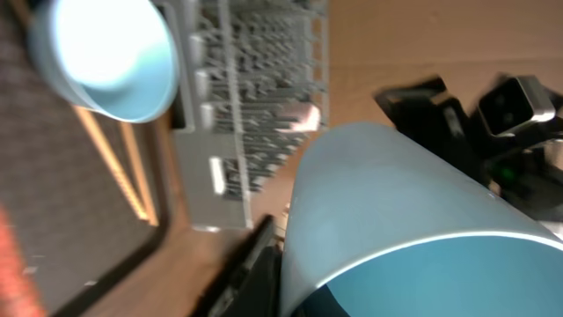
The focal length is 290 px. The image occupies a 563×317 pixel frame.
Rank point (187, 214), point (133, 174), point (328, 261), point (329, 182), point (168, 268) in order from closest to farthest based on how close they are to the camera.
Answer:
point (328, 261) < point (329, 182) < point (133, 174) < point (168, 268) < point (187, 214)

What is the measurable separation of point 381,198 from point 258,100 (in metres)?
0.526

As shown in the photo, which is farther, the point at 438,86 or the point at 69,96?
the point at 438,86

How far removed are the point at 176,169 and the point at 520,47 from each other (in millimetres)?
845

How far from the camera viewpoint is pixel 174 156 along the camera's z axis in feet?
1.264

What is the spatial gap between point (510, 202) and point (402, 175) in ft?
1.083

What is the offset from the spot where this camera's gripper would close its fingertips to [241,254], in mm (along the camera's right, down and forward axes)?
(-86, 162, 492)

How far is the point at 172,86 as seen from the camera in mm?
298

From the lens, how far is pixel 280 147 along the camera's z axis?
2.065 ft

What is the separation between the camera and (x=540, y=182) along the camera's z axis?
0.301m

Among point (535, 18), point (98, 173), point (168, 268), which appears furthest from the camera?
point (535, 18)

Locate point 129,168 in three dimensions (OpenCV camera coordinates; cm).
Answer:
(-17.3, 1.1, 31.9)

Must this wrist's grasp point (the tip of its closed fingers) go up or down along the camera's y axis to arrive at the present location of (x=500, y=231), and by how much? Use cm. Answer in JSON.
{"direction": "up", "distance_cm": 1.8}

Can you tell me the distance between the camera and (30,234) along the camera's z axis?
0.235 metres

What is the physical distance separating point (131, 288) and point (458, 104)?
1.374 feet

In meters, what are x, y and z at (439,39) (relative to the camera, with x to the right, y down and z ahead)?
(0.411, -0.316, 0.748)

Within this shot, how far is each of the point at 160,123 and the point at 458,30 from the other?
76.5 centimetres

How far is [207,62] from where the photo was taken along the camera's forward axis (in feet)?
1.084

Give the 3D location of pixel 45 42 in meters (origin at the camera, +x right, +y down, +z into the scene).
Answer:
(-0.171, -0.083, 0.203)

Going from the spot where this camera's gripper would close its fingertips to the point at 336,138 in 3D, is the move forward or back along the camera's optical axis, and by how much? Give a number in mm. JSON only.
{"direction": "forward", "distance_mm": 29}

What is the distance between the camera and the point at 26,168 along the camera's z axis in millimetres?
230

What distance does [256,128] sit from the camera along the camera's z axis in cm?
57.8

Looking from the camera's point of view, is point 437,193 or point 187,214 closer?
point 437,193

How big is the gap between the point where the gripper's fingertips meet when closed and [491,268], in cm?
7.6

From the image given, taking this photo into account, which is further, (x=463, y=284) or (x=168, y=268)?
(x=168, y=268)

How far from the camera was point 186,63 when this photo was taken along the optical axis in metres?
0.331

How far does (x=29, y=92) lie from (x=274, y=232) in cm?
58.4
